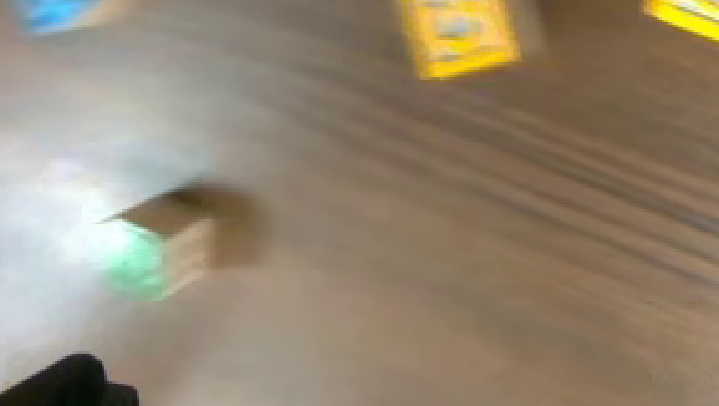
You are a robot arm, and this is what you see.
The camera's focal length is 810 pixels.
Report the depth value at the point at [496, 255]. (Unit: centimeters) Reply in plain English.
Looking through the camera, the point at [496, 255] is about 30.5 centimeters away.
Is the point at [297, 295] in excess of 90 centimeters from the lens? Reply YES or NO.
NO
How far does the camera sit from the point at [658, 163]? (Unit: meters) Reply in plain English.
The point at [658, 163] sits 0.261 meters from the camera.
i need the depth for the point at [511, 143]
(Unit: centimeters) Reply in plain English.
Measured from the camera, the point at [511, 143] is 28.6 centimeters away.
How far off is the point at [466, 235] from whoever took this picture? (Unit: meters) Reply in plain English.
The range from the camera to the point at [466, 235] is 0.309 meters.
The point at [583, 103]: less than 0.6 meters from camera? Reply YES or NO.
YES
